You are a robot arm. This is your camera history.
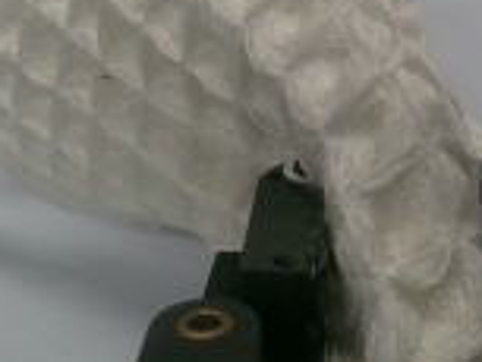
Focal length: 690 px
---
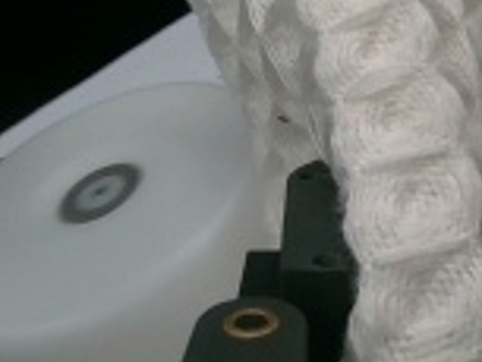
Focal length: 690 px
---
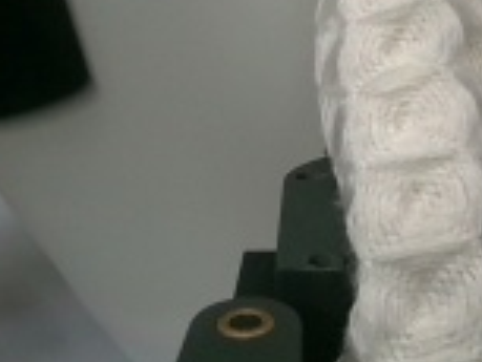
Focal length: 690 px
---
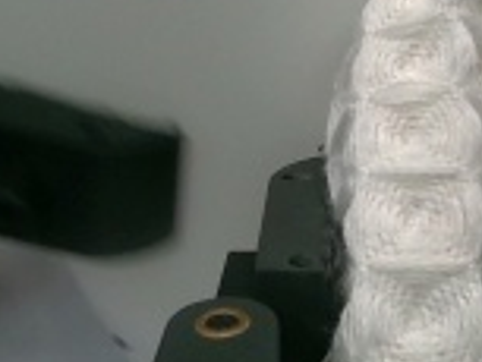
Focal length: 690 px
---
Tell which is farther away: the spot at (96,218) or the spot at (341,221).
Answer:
the spot at (96,218)
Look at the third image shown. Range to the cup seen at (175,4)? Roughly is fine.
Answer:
about 0.13 m
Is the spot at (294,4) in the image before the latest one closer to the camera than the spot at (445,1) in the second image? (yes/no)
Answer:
no
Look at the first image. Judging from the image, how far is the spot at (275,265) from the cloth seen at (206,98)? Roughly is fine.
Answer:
about 0.05 m
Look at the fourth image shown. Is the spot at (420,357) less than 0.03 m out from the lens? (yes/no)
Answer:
no
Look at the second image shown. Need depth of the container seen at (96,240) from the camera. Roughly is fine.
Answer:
about 0.15 m
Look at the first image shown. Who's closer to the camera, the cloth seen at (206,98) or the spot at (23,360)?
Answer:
the cloth seen at (206,98)
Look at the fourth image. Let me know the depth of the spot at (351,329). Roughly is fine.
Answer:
about 0.07 m
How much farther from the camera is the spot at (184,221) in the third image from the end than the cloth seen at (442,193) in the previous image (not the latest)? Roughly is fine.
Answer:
0.06 m
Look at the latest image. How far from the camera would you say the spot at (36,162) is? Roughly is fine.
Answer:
about 0.11 m
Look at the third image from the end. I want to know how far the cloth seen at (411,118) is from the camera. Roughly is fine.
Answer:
about 0.08 m
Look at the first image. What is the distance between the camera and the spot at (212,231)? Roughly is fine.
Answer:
about 0.14 m
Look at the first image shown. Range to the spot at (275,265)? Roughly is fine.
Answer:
about 0.08 m
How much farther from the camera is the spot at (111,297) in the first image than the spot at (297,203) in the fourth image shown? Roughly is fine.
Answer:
0.07 m
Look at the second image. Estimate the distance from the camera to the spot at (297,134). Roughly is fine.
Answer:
about 0.11 m
